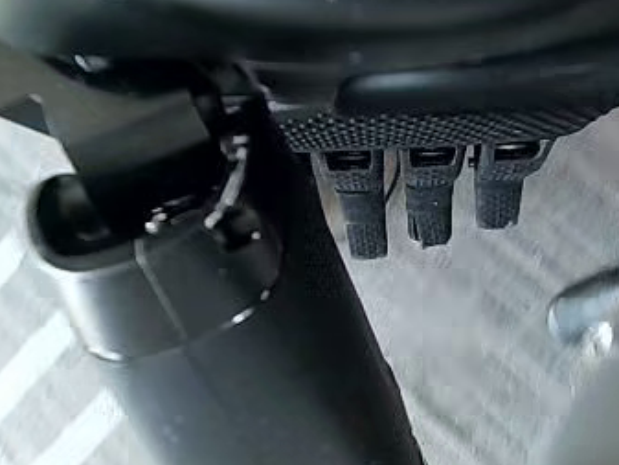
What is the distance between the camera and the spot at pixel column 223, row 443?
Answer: Roughly 7.4 cm.
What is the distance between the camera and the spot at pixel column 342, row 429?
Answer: Roughly 7.8 cm.
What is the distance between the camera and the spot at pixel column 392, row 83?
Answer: Roughly 6.3 cm.
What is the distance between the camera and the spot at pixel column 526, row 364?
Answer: Roughly 57.5 cm.
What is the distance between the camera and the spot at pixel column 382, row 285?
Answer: Roughly 63.7 cm.
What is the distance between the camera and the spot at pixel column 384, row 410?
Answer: Roughly 8.5 cm.
